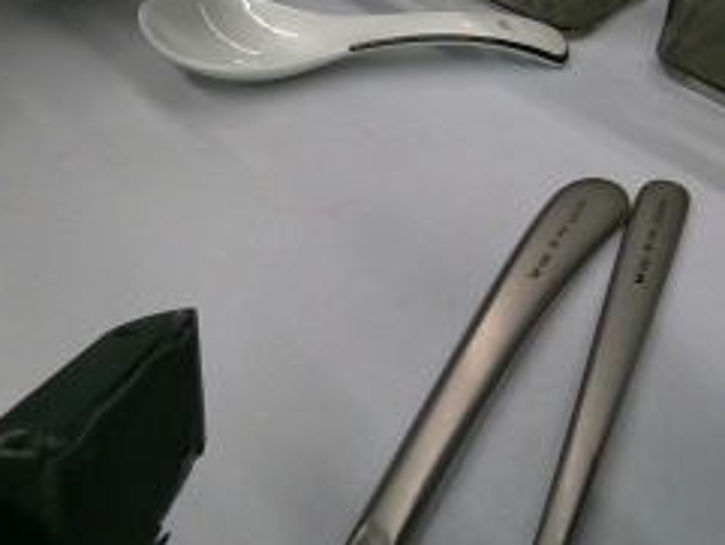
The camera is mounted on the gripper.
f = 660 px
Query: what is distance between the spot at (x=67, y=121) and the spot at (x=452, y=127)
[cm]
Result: roughly 12.6 centimetres
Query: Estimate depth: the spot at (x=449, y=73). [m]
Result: roughly 0.209 metres
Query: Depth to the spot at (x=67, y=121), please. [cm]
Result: roughly 22.1 centimetres
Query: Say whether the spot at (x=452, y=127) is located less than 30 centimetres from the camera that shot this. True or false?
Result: true
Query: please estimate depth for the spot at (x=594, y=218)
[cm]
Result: roughly 15.9 centimetres
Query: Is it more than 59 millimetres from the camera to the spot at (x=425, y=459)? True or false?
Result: true
